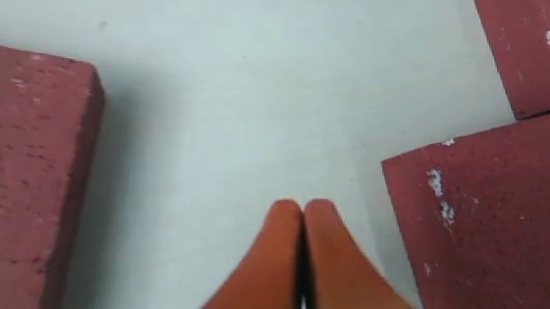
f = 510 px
lateral/vertical alignment correction for the paved bricks seen at (526, 242)
Tell me briefly.
Answer: Shift 10.6 centimeters right and 7.4 centimeters down.
left/right distance from the fingertips to the loose brick seen at (19, 191)
Tell me briefly.
Answer: Best guess: 10.6 centimeters left.
how much further does the gripper need to advance to be level with the paved bricks seen at (526, 242)
Tell me briefly.
Answer: 10.3 centimeters along the approach axis.
